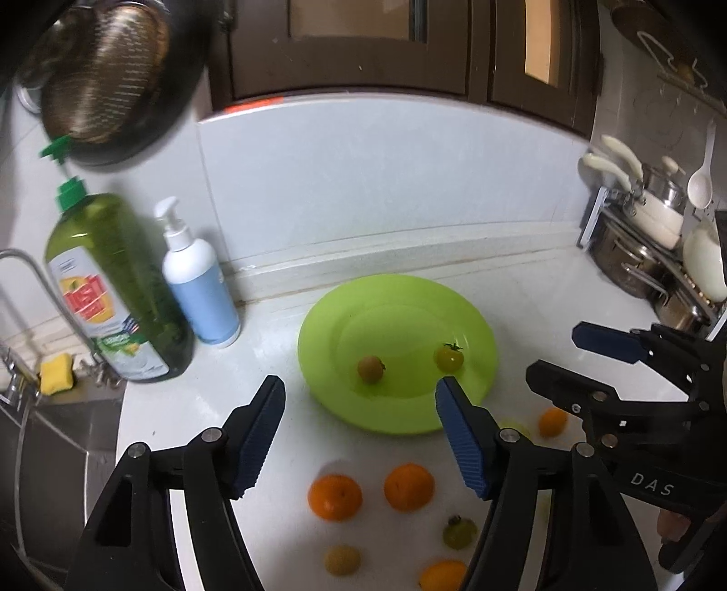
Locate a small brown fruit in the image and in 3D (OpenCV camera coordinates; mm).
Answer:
(370, 368), at (10, 58, 267)

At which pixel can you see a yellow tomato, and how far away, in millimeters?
(449, 357), 271 millimeters

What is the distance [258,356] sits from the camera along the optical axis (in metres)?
0.307

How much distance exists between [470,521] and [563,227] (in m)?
0.583

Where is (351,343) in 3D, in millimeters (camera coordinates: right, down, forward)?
(-10, 39, 314)

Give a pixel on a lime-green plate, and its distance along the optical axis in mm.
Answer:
[409, 412], 247 mm

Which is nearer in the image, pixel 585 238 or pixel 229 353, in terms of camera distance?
pixel 229 353

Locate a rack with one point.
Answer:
(596, 217)

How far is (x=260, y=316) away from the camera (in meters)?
0.353

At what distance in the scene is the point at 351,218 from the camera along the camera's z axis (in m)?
0.352

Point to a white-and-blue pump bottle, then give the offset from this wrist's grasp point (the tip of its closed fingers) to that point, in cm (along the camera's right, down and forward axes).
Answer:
(200,282), offset (-15.7, -6.1, 11.2)

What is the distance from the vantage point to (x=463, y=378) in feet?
0.888

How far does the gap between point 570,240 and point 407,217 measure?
0.431 metres

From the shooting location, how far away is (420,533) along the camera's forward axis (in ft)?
0.565

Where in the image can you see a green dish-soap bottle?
(114, 291)

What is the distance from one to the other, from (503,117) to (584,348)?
0.336 m

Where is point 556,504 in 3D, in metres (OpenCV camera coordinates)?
(0.058, 0.058, 0.052)

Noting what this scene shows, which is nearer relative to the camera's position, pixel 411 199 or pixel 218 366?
pixel 218 366

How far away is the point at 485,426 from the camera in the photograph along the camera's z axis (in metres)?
0.079

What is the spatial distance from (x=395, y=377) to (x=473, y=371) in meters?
0.085

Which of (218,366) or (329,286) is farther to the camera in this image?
(329,286)

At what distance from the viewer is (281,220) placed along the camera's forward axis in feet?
1.063

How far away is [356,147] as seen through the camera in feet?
0.938
